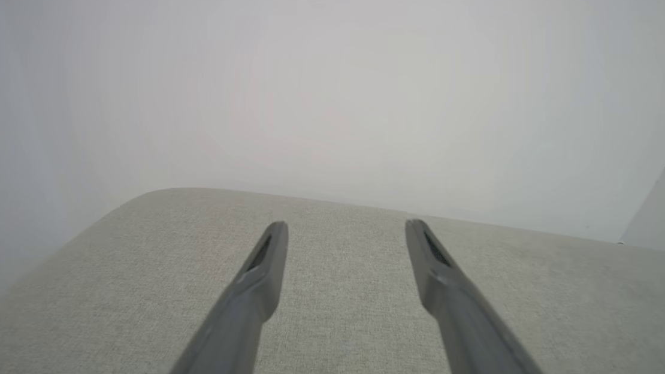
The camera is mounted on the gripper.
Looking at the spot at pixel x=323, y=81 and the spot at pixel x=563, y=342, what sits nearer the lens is the spot at pixel x=563, y=342.
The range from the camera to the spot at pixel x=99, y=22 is 452 mm.
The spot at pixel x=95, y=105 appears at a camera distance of 517 mm.
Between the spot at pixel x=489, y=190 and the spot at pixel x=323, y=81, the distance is 386 mm.
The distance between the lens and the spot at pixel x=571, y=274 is 308 mm.
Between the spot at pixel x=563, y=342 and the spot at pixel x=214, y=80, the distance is 574 mm.
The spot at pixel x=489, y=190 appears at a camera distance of 570 mm.
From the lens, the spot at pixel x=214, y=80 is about 502 mm away.
